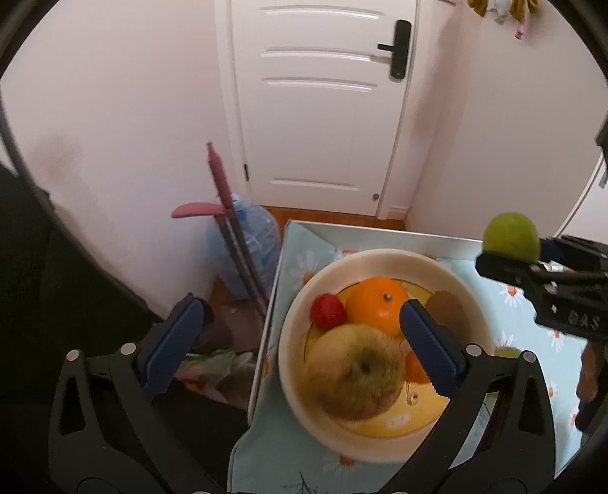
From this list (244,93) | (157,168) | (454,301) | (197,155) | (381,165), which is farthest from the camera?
(381,165)

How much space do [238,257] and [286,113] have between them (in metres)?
0.76

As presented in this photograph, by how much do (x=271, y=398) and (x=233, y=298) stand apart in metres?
0.90

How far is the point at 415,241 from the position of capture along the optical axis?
0.24 m

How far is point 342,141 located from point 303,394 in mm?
1070

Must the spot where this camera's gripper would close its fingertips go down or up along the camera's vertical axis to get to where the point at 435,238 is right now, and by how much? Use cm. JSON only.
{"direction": "up", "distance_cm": 2.8}

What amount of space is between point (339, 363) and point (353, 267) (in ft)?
0.36

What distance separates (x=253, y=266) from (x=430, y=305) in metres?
0.42

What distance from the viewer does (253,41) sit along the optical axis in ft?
2.34

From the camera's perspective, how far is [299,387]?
0.475ft

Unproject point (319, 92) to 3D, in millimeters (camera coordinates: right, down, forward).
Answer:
(74, -601, 872)

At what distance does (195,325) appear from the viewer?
0.306ft

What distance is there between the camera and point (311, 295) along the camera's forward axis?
195mm

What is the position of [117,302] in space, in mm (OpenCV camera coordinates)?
(-294, 111, 272)

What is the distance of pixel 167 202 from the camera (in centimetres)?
66.6

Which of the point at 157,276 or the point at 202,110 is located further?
the point at 202,110

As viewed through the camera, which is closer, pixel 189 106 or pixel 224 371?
pixel 224 371

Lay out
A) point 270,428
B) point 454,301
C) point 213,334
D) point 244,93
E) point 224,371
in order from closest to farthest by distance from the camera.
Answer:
point 270,428 → point 454,301 → point 224,371 → point 213,334 → point 244,93

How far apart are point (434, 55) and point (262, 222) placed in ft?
3.23

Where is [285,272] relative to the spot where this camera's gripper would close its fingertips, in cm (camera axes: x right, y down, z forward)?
(-1.4, -0.1, 6.6)

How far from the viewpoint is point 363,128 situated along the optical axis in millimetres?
970

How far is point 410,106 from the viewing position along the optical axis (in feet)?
2.76

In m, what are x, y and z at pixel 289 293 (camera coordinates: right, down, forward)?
(-0.011, 0.051, 0.192)

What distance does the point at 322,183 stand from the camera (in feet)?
4.09

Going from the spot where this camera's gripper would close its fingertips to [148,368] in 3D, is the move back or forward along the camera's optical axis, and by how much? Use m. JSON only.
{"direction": "back", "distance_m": 0.076}

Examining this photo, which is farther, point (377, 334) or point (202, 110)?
point (202, 110)

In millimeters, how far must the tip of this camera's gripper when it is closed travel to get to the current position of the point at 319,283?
74
